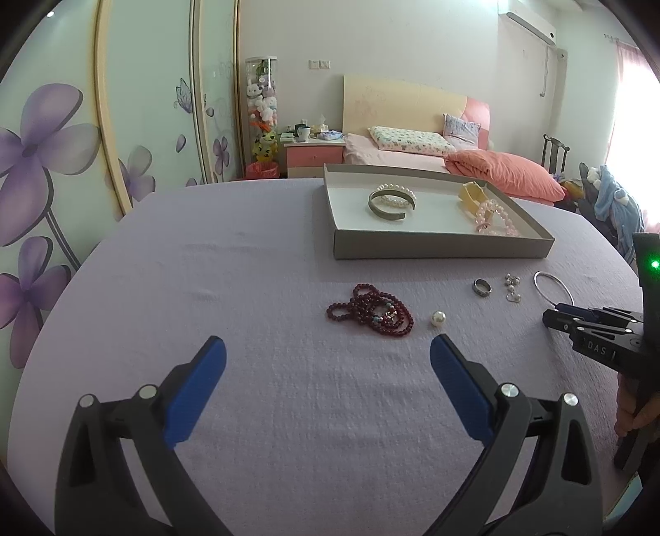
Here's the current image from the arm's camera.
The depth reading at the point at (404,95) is 6 ft.
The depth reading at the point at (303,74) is 5 ft.
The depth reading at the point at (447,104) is 6 ft.
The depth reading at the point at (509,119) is 6 ft.
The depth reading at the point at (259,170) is 6 ft.
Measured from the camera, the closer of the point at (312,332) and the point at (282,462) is the point at (282,462).
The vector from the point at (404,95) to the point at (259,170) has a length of 5 ft.
